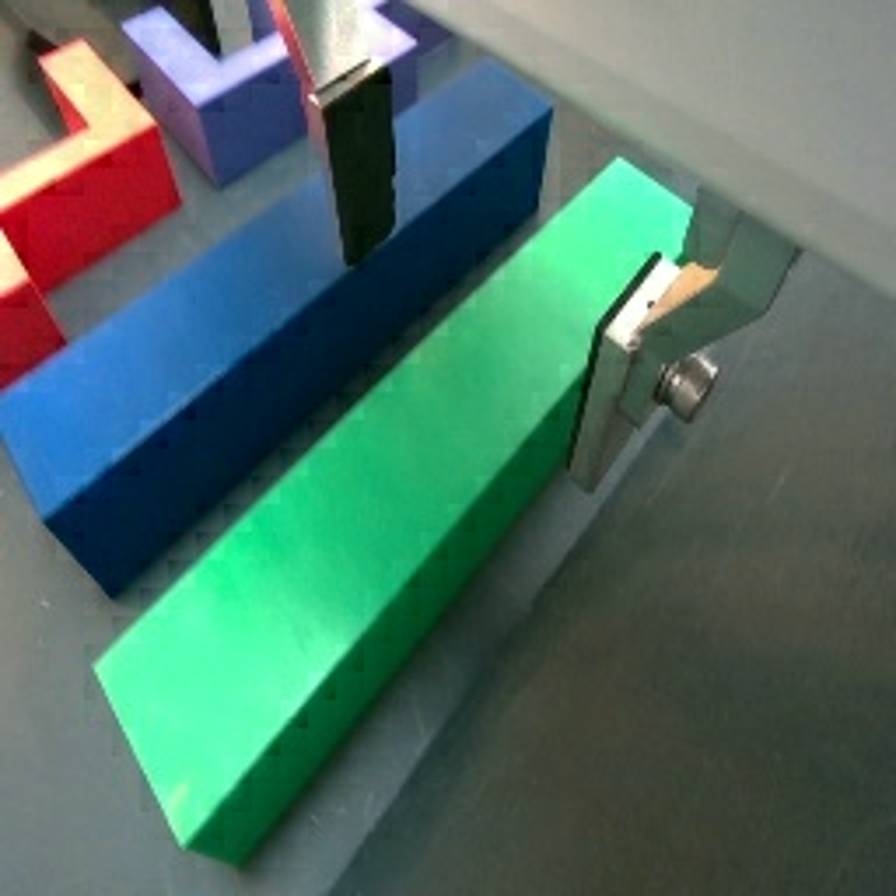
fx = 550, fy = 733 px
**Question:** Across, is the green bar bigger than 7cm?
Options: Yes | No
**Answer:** No

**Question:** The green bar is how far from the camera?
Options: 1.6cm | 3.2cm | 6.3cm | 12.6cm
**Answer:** 12.6cm

